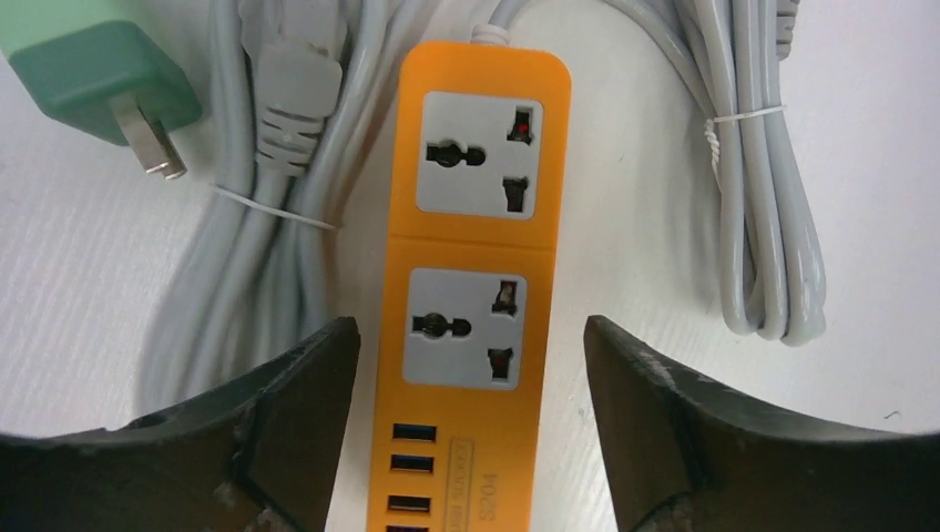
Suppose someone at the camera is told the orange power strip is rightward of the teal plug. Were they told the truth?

yes

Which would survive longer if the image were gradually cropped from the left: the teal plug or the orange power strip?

the orange power strip

